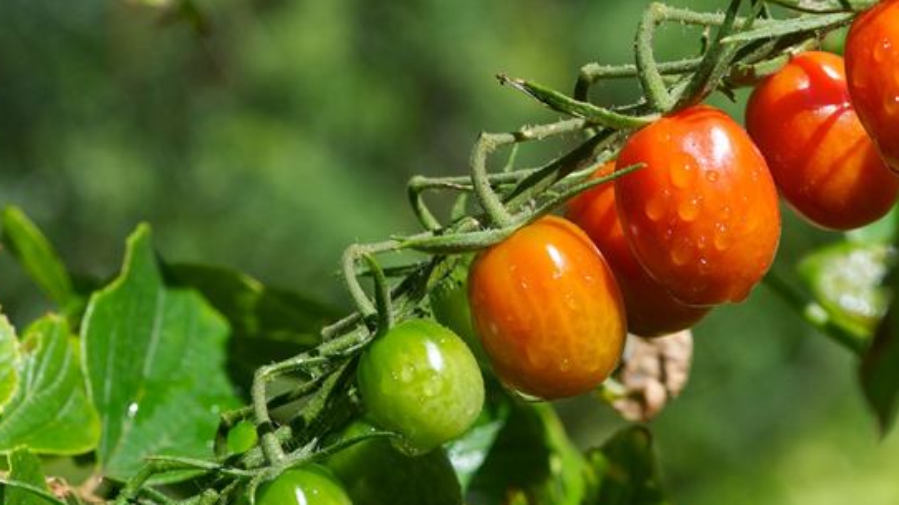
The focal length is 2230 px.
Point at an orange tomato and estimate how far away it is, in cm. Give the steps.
Location: (547, 310)
Edges: (522, 229), (573, 394)
Size in pixels = √((573 − 522)² + (394 − 229)²) = 173 px
Physical size ≈ 3.1 cm
Distance = focal length × physical size ÷ size in pixels = 2230 × 3.1 ÷ 173 = 40.0 cm
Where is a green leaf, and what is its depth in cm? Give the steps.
Location: (154, 366)
Edges: (141, 227), (161, 452)
Size in pixels = √((161 − 141)² + (452 − 227)²) = 226 px
Physical size ≈ 5.1 cm
Distance = focal length × physical size ÷ size in pixels = 2230 × 5.1 ÷ 226 = 50.3 cm
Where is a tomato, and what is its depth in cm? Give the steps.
Location: (699, 206)
Edges: (671, 115), (727, 302)
Size in pixels = √((727 − 671)² + (302 − 115)²) = 195 px
Physical size ≈ 3.4 cm
Distance = focal length × physical size ÷ size in pixels = 2230 × 3.4 ÷ 195 = 38.9 cm
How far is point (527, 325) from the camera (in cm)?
39.7
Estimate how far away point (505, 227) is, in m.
0.40
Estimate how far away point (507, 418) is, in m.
0.53
